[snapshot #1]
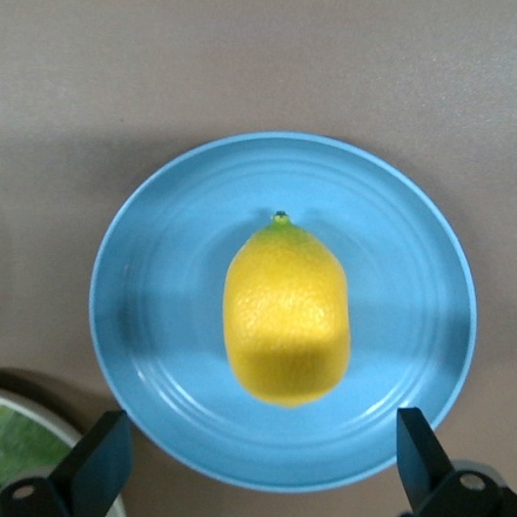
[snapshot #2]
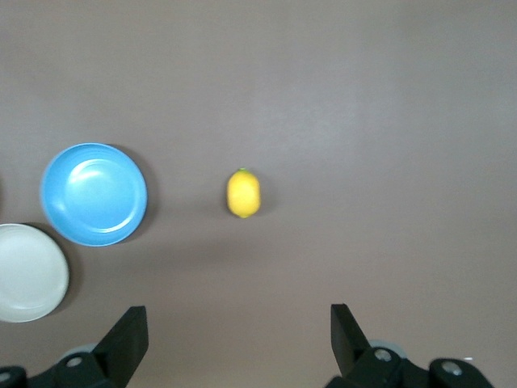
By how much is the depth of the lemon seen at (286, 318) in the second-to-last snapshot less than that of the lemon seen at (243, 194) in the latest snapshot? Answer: 362 mm
